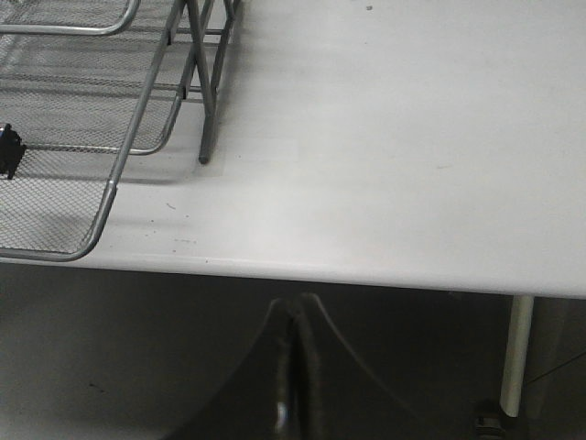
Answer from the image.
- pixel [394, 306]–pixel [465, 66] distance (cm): 63
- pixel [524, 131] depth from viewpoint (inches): 19
